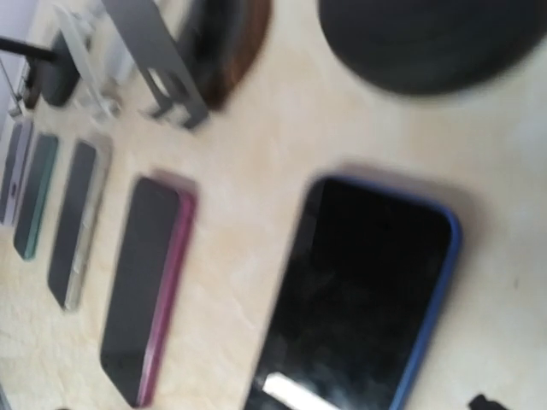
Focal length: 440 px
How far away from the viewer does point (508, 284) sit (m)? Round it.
about 0.13 meters
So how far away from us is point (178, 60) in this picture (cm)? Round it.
about 22 centimeters
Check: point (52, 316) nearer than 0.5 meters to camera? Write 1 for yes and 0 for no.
1
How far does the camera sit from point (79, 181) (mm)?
about 361 millimeters
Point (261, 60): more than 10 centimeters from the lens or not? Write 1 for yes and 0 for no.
1
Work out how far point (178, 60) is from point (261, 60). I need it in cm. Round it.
about 5 centimeters
